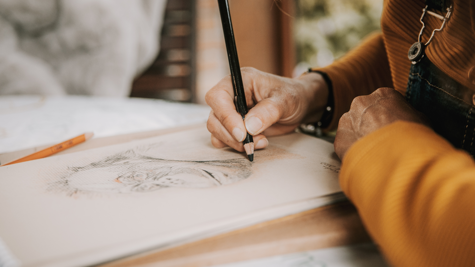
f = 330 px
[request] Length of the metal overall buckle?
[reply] approximately 55 mm
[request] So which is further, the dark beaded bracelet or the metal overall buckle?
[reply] the dark beaded bracelet
